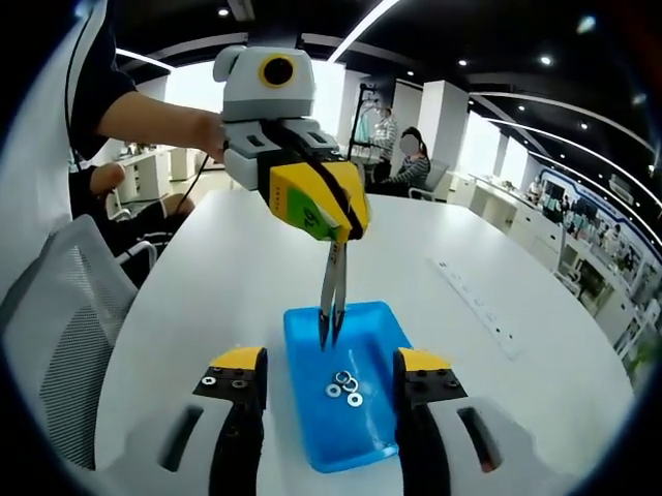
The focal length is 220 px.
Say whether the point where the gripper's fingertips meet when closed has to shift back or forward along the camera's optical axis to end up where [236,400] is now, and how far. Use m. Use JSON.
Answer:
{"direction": "back", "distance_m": 0.066}

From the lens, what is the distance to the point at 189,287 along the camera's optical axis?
0.936 ft

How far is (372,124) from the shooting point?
1.745 meters

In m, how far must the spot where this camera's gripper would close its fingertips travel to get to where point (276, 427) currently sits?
0.121

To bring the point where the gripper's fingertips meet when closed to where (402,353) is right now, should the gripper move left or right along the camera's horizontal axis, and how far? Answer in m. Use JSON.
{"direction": "right", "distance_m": 0.030}

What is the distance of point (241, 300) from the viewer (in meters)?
0.289

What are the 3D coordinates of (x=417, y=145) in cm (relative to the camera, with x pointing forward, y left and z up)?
(187.2, -84.9, 106.8)

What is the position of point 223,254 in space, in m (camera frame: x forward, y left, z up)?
(0.373, 0.202, -0.004)

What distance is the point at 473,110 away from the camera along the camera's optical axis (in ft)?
11.522

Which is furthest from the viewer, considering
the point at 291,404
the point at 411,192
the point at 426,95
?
the point at 426,95

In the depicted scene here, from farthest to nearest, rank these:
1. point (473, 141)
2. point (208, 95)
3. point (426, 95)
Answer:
point (473, 141) > point (426, 95) > point (208, 95)

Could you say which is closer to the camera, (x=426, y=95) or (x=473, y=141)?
(x=426, y=95)

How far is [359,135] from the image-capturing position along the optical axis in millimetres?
1745

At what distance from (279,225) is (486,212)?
3201 mm

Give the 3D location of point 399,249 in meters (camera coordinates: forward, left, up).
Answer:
(0.482, -0.154, 0.006)

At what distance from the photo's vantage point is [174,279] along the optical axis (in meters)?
0.291

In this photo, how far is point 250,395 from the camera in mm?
64

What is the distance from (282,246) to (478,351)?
0.396 m

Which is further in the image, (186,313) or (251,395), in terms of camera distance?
(186,313)

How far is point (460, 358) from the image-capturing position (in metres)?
0.240

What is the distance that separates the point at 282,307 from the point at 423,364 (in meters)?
0.237

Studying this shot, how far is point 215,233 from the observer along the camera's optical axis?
0.435m

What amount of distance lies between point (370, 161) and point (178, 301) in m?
2.247

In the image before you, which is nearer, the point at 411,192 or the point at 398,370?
the point at 398,370

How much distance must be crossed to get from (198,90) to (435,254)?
188.84 inches

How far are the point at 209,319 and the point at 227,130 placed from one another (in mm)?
231

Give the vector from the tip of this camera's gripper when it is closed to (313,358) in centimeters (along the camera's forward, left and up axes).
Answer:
(10.2, 2.5, -5.8)
